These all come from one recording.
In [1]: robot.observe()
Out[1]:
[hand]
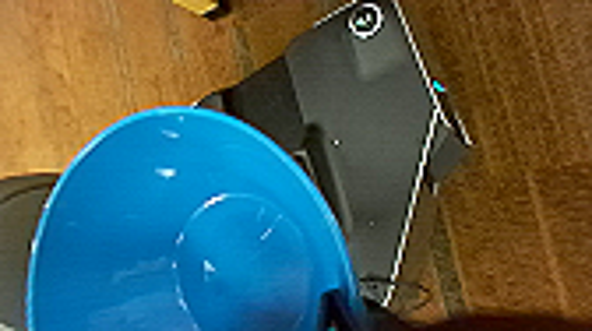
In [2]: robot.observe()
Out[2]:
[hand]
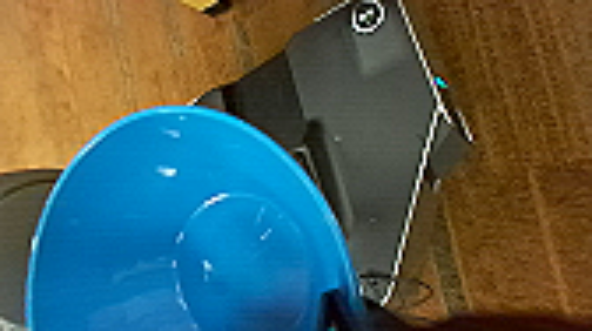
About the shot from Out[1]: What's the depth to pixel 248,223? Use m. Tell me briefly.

The camera depth at pixel 248,223 is 0.188m.

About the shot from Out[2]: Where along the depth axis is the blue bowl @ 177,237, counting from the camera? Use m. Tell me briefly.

The camera is separated from the blue bowl @ 177,237 by 0.198m.

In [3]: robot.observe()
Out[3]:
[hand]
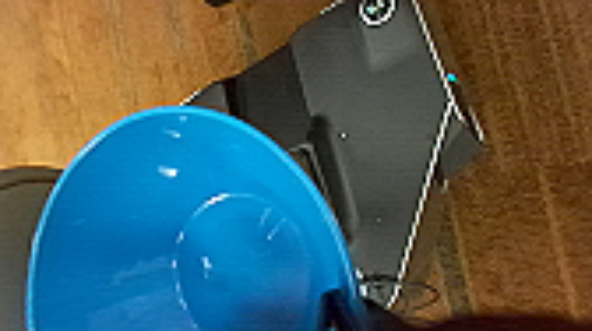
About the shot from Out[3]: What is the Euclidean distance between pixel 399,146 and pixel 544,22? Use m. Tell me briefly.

Between pixel 399,146 and pixel 544,22, the distance is 0.440m.

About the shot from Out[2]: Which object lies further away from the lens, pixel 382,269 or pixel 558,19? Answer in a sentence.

Of pixel 382,269 and pixel 558,19, the one with the larger depth is pixel 558,19.

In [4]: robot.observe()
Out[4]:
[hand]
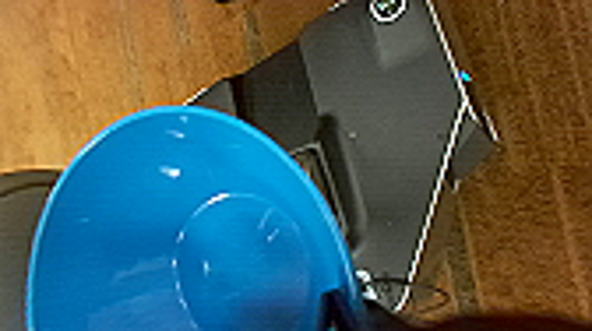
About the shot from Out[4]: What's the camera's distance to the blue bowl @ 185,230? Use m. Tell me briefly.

The blue bowl @ 185,230 lies at roughly 0.197m from the camera.

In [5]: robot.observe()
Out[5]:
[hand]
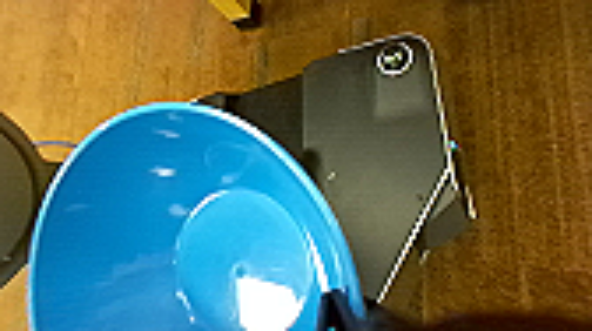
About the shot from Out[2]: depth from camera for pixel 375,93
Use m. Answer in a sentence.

Relative to the camera, pixel 375,93 sits at a depth of 0.529m.

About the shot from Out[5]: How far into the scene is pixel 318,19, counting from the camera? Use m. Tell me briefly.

Pixel 318,19 lies at roughly 0.919m from the camera.

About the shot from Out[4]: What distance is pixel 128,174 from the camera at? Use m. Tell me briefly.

The depth of pixel 128,174 is 0.165m.

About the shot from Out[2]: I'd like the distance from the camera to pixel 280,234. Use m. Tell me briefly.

Pixel 280,234 sits 0.175m from the camera.

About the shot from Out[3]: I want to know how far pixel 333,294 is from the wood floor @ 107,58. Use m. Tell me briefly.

Going straight from pixel 333,294 to the wood floor @ 107,58 covers 1.567m.

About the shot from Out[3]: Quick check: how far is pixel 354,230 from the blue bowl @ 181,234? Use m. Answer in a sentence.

The 3D distance between pixel 354,230 and the blue bowl @ 181,234 comes to 0.374m.

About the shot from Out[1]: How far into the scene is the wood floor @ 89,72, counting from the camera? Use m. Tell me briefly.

The wood floor @ 89,72 lies at roughly 1.457m from the camera.

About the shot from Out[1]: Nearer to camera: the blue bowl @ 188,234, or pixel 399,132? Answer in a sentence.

For the blue bowl @ 188,234 versus pixel 399,132, closer to the camera is the blue bowl @ 188,234.

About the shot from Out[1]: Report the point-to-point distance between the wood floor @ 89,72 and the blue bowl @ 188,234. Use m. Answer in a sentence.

Between the wood floor @ 89,72 and the blue bowl @ 188,234, the distance is 1.605m.

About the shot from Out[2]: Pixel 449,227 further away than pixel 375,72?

yes

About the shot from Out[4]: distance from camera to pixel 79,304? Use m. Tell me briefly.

The estimated depth of pixel 79,304 from the camera is 0.160m.

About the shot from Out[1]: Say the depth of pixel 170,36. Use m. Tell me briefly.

Pixel 170,36 appears at a camera distance of 1.173m.

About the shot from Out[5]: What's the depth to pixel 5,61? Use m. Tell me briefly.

The range from the camera to pixel 5,61 is 1.923m.

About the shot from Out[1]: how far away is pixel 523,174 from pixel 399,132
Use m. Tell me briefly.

Pixel 399,132 and pixel 523,174 sit about 0.374m from each other.

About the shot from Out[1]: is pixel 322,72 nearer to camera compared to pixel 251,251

no

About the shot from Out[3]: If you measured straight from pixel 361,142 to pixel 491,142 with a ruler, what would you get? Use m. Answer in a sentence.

In the real scene, pixel 361,142 and pixel 491,142 are separated by 0.361m, point to point.

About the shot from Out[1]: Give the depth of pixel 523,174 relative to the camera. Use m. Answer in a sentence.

From where the picture was taken, pixel 523,174 is about 0.682m away.

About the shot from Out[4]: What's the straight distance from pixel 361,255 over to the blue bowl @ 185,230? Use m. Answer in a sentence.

The distance separating pixel 361,255 and the blue bowl @ 185,230 is roughly 0.382m.

